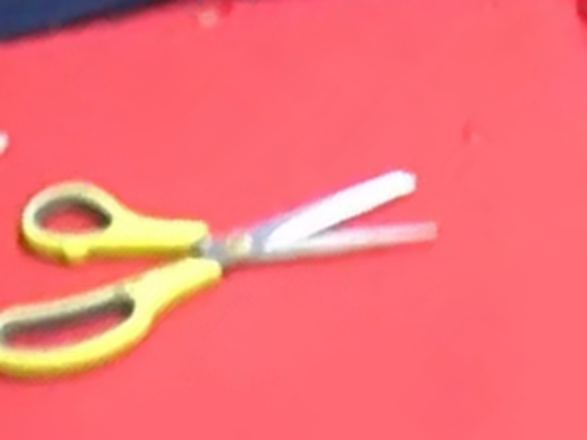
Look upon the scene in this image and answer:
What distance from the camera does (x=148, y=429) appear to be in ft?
1.993

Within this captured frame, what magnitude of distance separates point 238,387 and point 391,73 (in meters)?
0.207

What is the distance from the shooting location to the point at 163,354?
62.9 centimetres

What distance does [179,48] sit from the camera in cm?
78.5

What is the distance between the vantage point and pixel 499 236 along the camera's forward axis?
2.109ft

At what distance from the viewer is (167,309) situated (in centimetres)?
64.2

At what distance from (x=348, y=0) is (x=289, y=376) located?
10.14 inches

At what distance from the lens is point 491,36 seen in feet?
2.477

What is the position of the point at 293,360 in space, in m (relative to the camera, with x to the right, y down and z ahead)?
(0.000, 0.056, 0.615)

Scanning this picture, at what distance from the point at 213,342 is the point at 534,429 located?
0.457ft

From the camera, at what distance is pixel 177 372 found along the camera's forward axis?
0.623 m

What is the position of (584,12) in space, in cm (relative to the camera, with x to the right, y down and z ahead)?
(14.5, -10.4, 75.0)

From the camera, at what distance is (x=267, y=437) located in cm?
59.4

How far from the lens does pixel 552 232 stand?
641 millimetres

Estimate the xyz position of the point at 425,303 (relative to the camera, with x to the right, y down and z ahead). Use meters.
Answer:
(0.053, 0.034, 0.620)

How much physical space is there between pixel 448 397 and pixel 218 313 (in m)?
0.107

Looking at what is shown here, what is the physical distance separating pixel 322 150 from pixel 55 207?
0.124 metres
